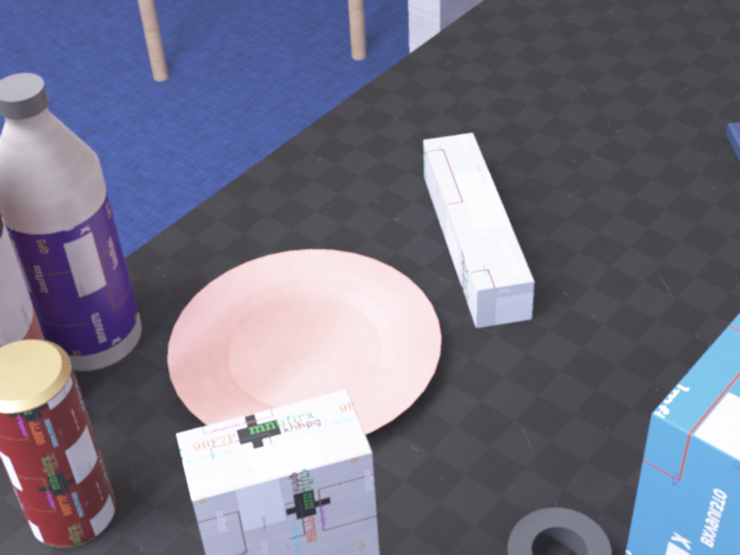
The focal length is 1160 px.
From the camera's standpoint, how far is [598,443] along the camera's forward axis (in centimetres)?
74.5

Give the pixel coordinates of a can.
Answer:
(51, 446)

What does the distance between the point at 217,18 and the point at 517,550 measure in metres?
1.868

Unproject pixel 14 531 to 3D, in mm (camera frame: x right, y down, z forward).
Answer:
(-219, 156, 716)

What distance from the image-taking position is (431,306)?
822mm

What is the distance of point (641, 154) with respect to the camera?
3.155 ft

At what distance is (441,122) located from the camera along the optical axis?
100.6 centimetres

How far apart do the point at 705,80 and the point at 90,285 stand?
0.582 m

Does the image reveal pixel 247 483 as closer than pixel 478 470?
Yes

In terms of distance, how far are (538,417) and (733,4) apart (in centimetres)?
56.5

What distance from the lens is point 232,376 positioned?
31.34 inches

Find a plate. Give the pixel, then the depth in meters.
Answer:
(304, 338), 0.819 meters

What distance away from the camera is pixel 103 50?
2.290m

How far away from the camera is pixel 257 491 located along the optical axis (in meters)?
0.535

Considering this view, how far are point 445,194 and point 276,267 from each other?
138 millimetres

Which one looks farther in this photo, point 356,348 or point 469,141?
point 469,141

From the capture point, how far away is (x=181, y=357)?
2.620 feet

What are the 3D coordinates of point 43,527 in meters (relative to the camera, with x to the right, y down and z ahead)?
(-0.193, 0.148, 0.688)

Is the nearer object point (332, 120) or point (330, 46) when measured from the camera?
point (332, 120)
